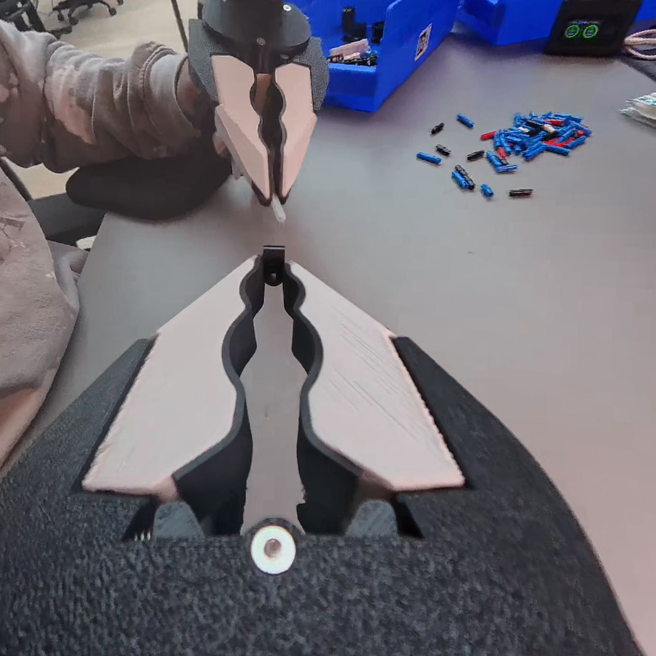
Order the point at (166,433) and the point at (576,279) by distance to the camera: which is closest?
The point at (166,433)
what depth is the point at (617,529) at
Approx. 198 millimetres
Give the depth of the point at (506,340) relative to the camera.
Approx. 256 millimetres
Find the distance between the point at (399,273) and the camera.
Approx. 293 millimetres
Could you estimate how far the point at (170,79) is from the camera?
Approx. 320 millimetres
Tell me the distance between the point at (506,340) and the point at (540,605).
Approx. 217 millimetres
